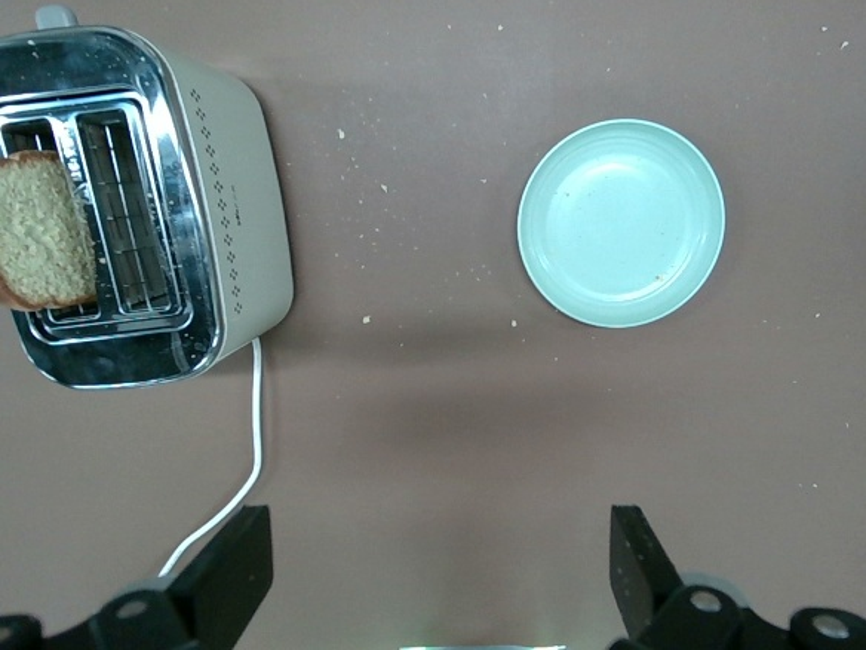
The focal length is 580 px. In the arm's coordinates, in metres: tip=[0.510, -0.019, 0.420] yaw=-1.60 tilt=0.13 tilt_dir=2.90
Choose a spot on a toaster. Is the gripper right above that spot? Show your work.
Toaster: pixel (159, 138)
Where the gripper would land: (481, 269)
Error right in the image ~ -0.211 m
Error up in the image ~ 0.122 m
Image right, in the arm's axes = (cos(yaw), sin(yaw)) = (cos(-1.60), sin(-1.60)) = (-0.029, -1.000)
Image up, in the arm's axes = (-sin(yaw), cos(yaw)) = (1.000, -0.029)
Move = error right * image right + error up * image up = -0.211 * (-0.029, -1.000) + 0.122 * (1.000, -0.029) = (0.128, 0.207) m
Target = tip + move = (0.510, -0.019) + (0.128, 0.207) = (0.638, 0.188) m
Distance to move = sqrt(0.128**2 + 0.207**2) = 0.243 m
Lined up (within 0.02 m)? 0.243 >= 0.02, so no
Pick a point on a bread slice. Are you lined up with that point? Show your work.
Bread slice: pixel (48, 255)
Where the gripper would land: (481, 269)
Error right in the image ~ -0.289 m
Error up in the image ~ 0.046 m
Image right, in the arm's axes = (cos(yaw), sin(yaw)) = (cos(-1.60), sin(-1.60)) = (-0.029, -1.000)
Image up, in the arm's axes = (-sin(yaw), cos(yaw)) = (1.000, -0.029)
Move = error right * image right + error up * image up = -0.289 * (-0.029, -1.000) + 0.046 * (1.000, -0.029) = (0.054, 0.288) m
Target = tip + move = (0.510, -0.019) + (0.054, 0.288) = (0.564, 0.269) m
Distance to move = sqrt(0.054**2 + 0.288**2) = 0.293 m
Lined up (within 0.02 m)? 0.293 >= 0.02, so no
